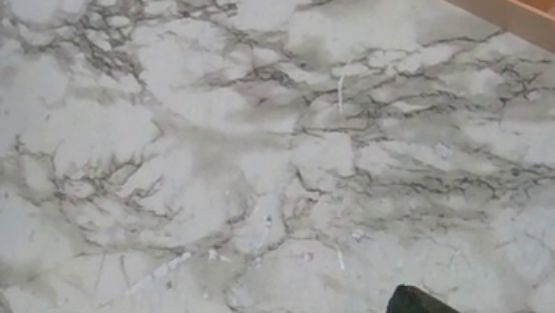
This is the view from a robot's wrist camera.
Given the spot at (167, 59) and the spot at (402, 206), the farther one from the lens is the spot at (167, 59).
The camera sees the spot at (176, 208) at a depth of 48.4 cm.
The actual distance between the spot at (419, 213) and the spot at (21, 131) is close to 35.7 cm.
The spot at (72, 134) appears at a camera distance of 55.6 cm.
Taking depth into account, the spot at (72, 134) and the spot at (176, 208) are 13.1 cm apart.
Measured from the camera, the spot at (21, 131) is 58.7 cm away.
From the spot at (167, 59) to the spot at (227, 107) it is 7.6 cm.
